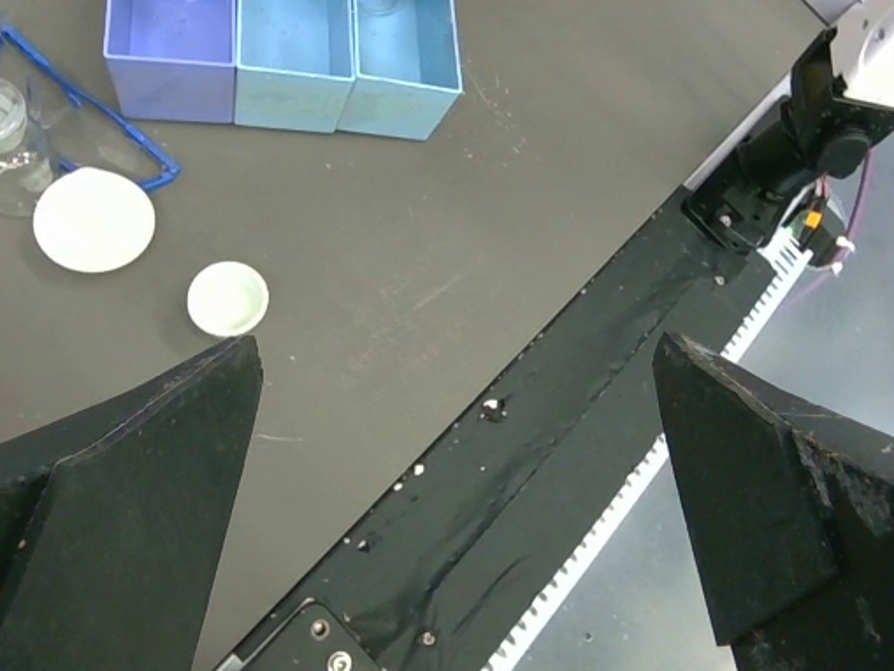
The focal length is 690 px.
What's the remaining forward stroke to the small white dish at column 95, row 218 in millimeters? Return JSON.
=> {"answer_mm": 207}
how far ahead of the gripper tips is the blue divided tray at column 169, row 13 along its axis
In millimeters, please. Return JSON.
=> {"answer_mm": 374}
I'm aiming for the small white dish at column 95, row 218: left or right from here? Return JSON.
=> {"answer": "left"}
